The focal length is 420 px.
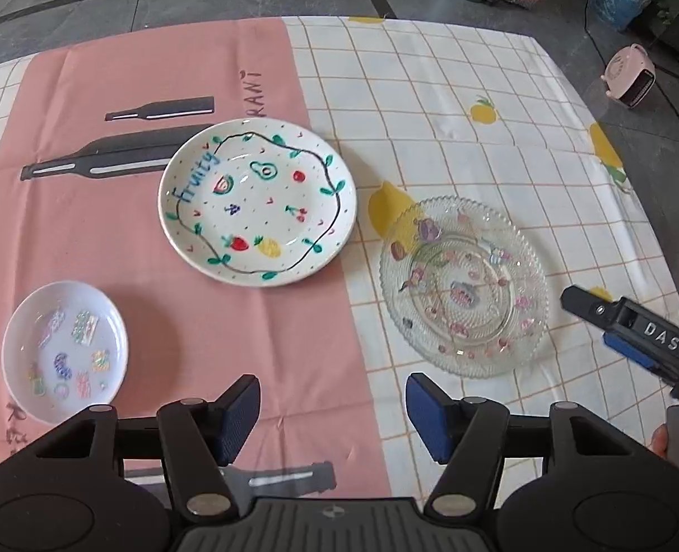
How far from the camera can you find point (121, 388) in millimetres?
237

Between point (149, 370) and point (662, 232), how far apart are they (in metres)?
1.438

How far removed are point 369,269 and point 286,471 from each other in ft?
0.505

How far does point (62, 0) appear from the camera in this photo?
91.8 centimetres

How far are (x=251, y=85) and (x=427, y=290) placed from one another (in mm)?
243

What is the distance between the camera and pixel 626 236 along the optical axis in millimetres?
392

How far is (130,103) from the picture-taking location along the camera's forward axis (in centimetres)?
32.0

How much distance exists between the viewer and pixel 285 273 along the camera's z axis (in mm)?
280

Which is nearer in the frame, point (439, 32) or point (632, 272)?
point (632, 272)

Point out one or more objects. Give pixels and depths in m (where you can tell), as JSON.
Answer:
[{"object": "white plate", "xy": [258, 201], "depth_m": 0.302}, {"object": "tablecloth", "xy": [443, 94], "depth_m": 0.406}, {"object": "clear glass plate", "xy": [465, 288]}]

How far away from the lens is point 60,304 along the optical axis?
0.794 feet

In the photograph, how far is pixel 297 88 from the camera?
364 millimetres

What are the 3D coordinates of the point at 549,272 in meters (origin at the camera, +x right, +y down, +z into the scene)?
(0.192, -0.004, 0.349)

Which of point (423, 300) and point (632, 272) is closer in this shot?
point (423, 300)

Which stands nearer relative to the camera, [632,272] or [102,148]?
[102,148]

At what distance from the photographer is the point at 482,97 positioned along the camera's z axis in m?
0.423

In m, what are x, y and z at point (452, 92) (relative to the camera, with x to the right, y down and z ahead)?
(0.123, -0.199, 0.413)

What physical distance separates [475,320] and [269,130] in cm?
22.3
